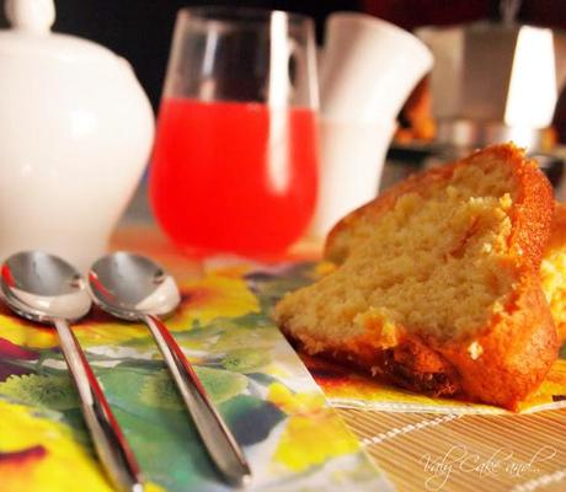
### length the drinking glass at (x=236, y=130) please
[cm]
11.3 cm

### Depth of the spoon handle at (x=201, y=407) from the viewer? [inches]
13.1 in

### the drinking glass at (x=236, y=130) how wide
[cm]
7.4 cm

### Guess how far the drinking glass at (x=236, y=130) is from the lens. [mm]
544 mm

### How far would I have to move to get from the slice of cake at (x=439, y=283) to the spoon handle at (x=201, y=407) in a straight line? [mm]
102 mm

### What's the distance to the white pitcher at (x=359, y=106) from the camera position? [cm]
61.2 cm

